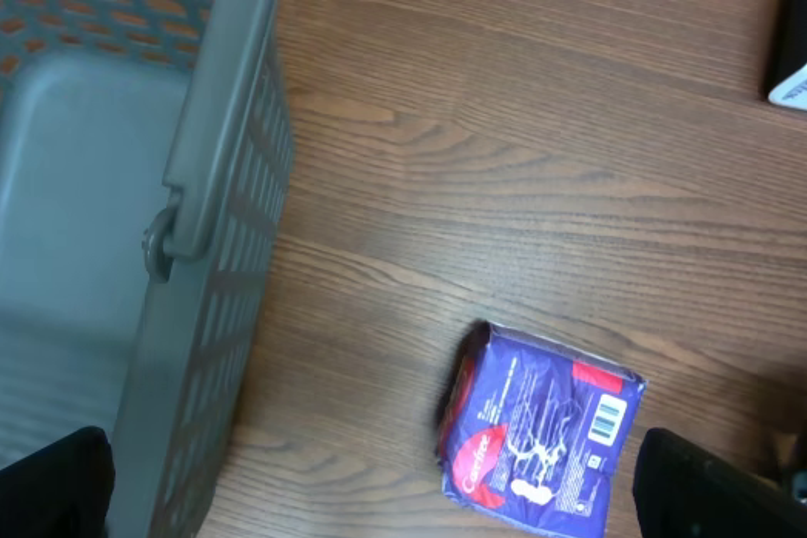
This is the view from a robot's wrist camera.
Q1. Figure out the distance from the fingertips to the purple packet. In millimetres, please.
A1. 286

